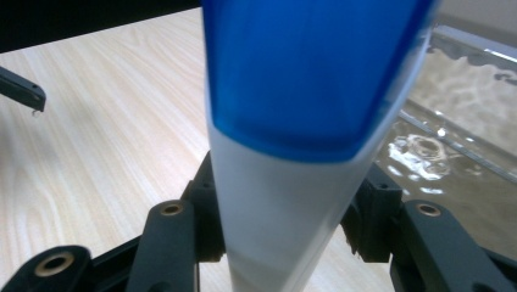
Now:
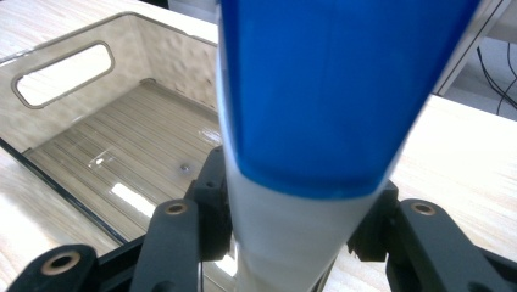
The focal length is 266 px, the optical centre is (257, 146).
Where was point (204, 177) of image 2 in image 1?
on the gripper
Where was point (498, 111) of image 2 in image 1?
out of view
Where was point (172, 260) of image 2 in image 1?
on the gripper
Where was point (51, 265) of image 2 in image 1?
on the gripper
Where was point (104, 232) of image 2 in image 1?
hidden
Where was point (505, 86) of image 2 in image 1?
out of view
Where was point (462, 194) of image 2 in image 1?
out of view
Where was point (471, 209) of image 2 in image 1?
out of view
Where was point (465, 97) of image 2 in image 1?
out of view
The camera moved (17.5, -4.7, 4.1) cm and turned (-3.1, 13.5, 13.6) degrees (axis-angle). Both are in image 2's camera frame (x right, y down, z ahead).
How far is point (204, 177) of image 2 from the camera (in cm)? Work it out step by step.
Same point in image 1: it moves with the camera, so can't triangulate
Depth by eye ~ 8.3 cm
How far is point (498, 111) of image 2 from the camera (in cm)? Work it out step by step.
Same point in image 1: out of view, so can't triangulate
Depth by eye ~ 143.2 cm
